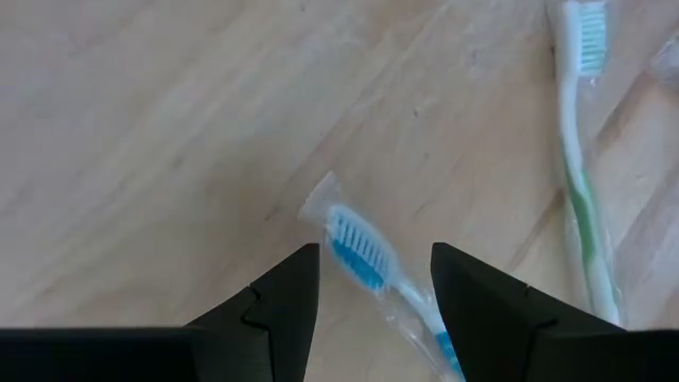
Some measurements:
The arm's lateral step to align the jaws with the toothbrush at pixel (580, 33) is 8.4 cm right.
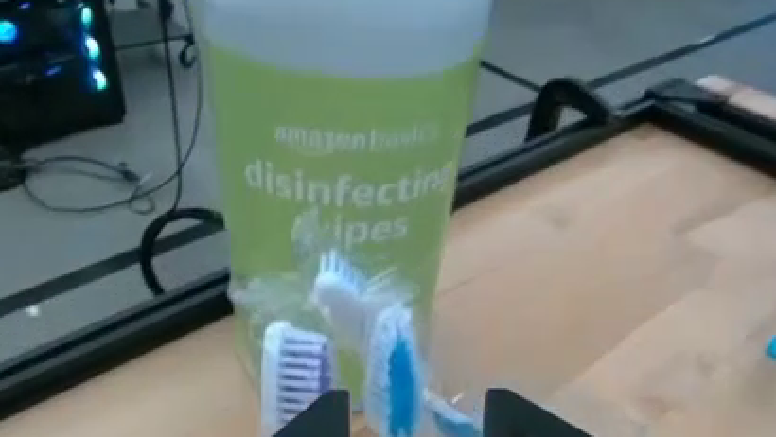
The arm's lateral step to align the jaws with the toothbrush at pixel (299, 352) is 2.4 cm left.
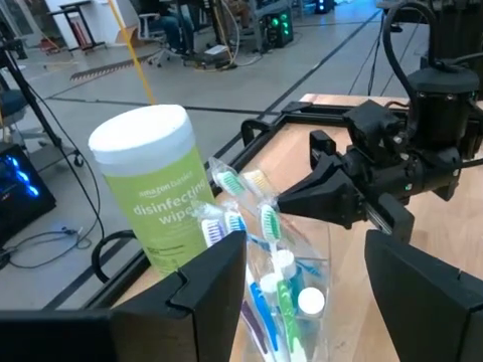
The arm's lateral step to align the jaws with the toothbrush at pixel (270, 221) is 1.4 cm left.
